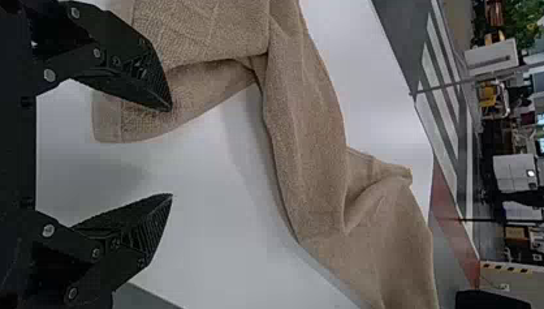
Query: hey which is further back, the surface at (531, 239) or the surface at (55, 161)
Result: surface at (531, 239)
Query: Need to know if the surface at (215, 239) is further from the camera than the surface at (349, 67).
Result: no
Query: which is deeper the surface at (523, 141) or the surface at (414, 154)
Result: surface at (523, 141)
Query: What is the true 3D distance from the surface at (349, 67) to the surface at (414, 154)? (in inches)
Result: 12.8
